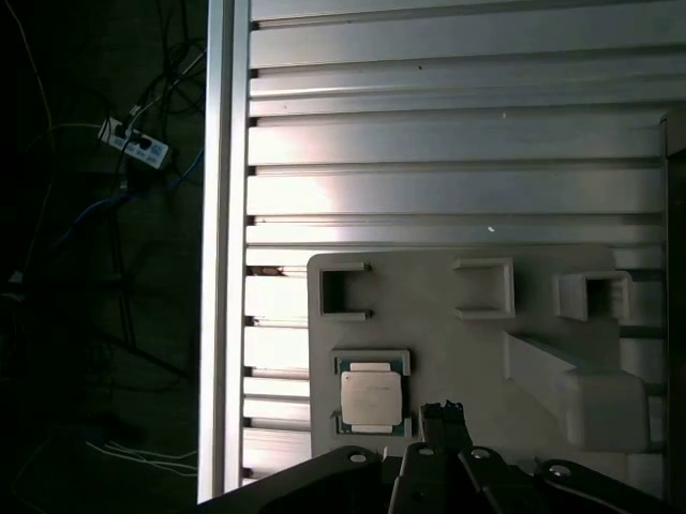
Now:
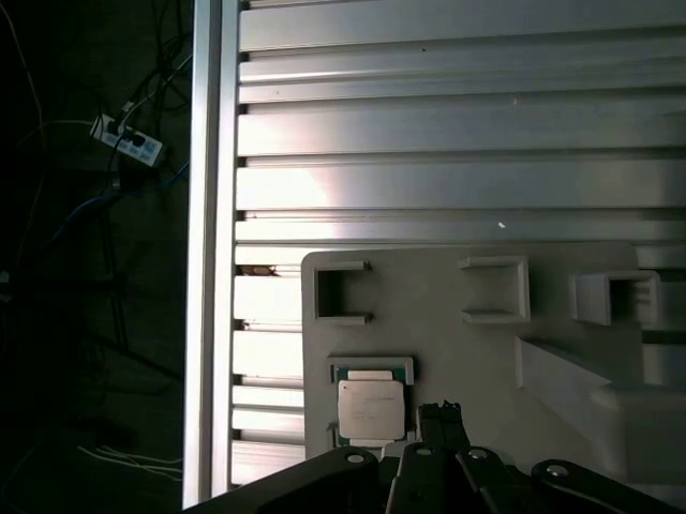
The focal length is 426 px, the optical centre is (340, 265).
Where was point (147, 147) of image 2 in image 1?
[153, 149]
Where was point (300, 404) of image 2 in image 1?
[306, 394]
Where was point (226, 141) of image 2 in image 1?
[238, 152]
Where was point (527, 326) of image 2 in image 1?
[513, 321]
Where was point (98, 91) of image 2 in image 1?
[105, 95]
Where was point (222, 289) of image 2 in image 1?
[234, 288]
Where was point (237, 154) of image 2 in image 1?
[247, 164]
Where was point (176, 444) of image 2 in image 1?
[182, 440]
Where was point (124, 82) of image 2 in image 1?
[131, 87]
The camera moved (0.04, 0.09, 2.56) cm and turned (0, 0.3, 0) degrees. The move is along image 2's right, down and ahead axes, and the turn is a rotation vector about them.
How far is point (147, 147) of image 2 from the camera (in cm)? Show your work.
Match in image 1: (153, 149)
Lens distortion: small
Without the rotation = (153, 149) rotated by (0, -0.3, 0) degrees = (150, 149)
Shift in x = 150 - 147 = 3 px, too small to triangulate
Depth by eye ≈ 119.9 cm
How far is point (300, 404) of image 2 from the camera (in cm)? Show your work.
Match in image 1: (306, 394)
Lens distortion: small
Without the rotation = (306, 394) rotated by (0, -0.3, 0) degrees = (304, 394)
Shift in y = 394 - 404 = -10 px
Pixels from centre = 394 - 265 = 129 px
Depth = (focal length × move down - pixels from centre × move ahead) / shift = (426 × 0.09 - 129 × 2.56) / (-10) = (38.34 - 330.24) / (-10) = -291.9 / (-10) = 29.2 cm
